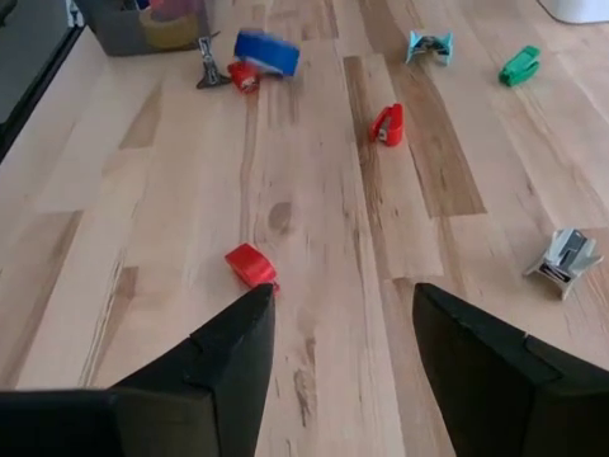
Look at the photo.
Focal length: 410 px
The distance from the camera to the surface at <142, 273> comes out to 11.3 in.
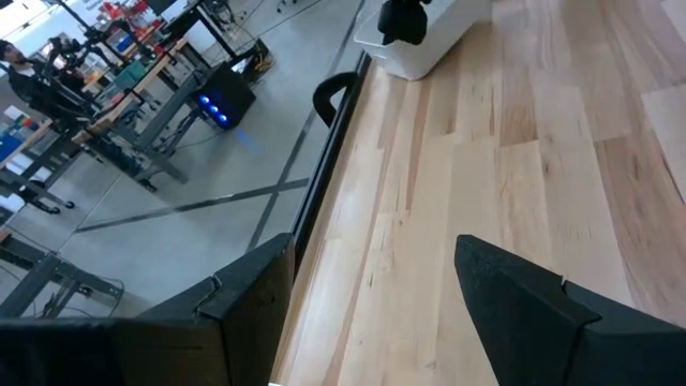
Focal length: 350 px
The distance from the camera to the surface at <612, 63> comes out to 14.4 in.
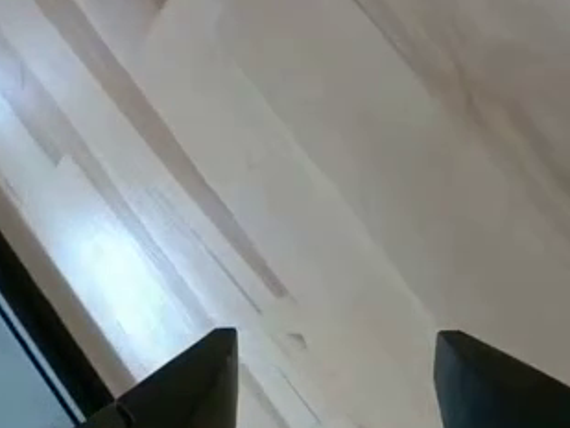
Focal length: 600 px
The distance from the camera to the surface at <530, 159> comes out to 6.6 in.
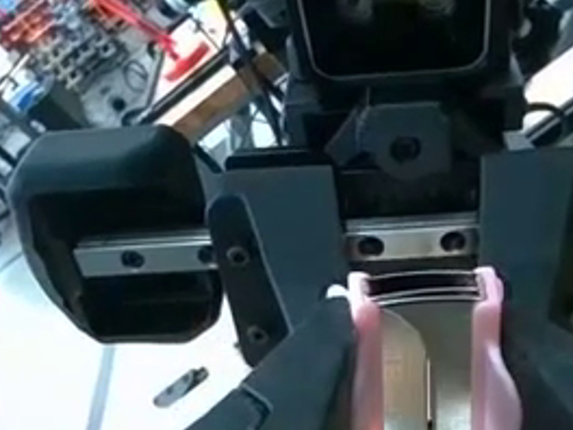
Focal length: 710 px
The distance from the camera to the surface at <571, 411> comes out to 2.7 in.
